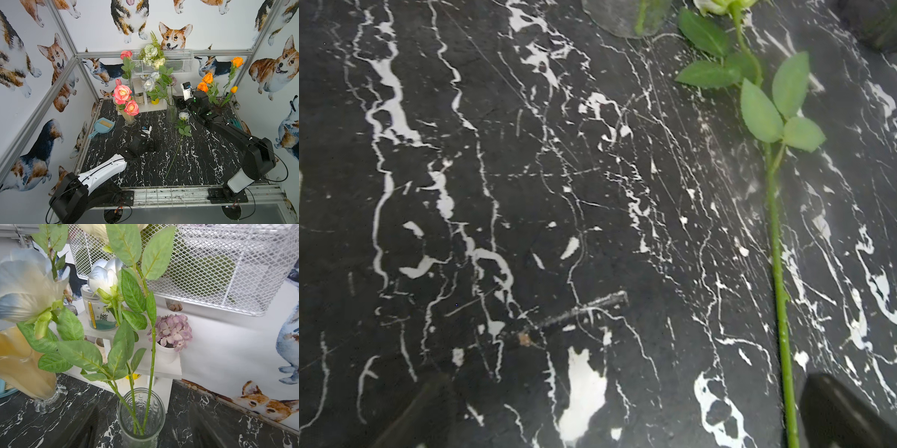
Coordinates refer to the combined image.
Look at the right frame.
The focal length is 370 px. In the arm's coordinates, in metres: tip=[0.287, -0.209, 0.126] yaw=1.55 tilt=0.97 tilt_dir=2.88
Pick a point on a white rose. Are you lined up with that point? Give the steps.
White rose: pixel (775, 228)
Where the gripper would land if it went straight down: (558, 387)
Error right in the picture ≈ 0.149 m
Error up in the picture ≈ 0.096 m
Picture right, in the arm's axes = (cos(yaw), sin(yaw)) = (cos(1.55), sin(1.55)) = (0.021, 1.000)
Picture up, in the arm's axes = (-sin(yaw), cos(yaw)) = (-1.000, 0.021)
Move = error right * picture right + error up * picture up = 0.149 * (0.021, 1.000) + 0.096 * (-1.000, 0.021) = (-0.093, 0.151) m
New position = tip + move = (0.287, -0.209) + (-0.093, 0.151) = (0.194, -0.058) m
Length of the move = sqrt((-0.093)^2 + 0.151^2) = 0.177 m
Lined up (within 0.02 m)? 0.177 >= 0.02, so no
